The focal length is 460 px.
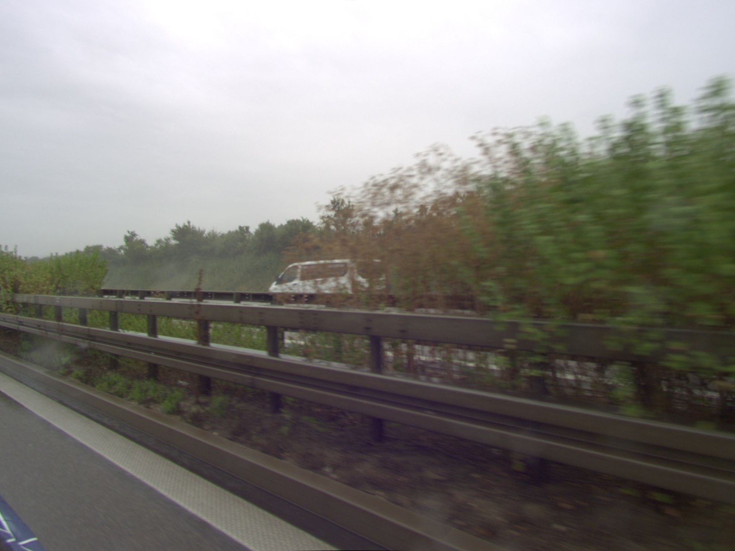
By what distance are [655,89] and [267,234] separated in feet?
147

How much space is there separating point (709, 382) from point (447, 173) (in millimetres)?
2751

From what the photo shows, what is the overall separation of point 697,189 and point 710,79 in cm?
49

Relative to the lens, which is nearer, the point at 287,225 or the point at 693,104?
the point at 693,104

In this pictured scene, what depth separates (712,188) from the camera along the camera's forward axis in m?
1.89

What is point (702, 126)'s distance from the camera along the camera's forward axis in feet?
7.34

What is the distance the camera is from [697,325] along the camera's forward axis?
2092 millimetres

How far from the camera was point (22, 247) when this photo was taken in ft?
39.2

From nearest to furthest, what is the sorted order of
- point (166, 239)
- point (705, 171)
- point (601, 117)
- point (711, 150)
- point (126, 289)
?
point (711, 150)
point (705, 171)
point (601, 117)
point (126, 289)
point (166, 239)

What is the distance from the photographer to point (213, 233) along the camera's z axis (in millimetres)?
56422

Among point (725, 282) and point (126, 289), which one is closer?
point (725, 282)

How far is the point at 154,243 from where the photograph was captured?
2354 inches

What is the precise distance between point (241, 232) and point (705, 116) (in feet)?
162

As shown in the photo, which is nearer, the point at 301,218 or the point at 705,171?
the point at 705,171

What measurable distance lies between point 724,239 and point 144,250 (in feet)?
231

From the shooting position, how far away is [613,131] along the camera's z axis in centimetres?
252

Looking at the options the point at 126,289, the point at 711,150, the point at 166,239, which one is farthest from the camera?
the point at 166,239

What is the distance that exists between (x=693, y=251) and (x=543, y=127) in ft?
3.27

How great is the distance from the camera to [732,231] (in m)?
1.92

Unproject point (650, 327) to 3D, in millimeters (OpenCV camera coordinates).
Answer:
(1326, 236, 2196)

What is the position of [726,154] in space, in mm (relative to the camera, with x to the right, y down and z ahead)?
(1590, -523, 2085)

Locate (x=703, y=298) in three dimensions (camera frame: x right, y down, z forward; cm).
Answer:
(158, 11, 221)

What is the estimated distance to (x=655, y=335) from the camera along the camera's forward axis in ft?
7.23
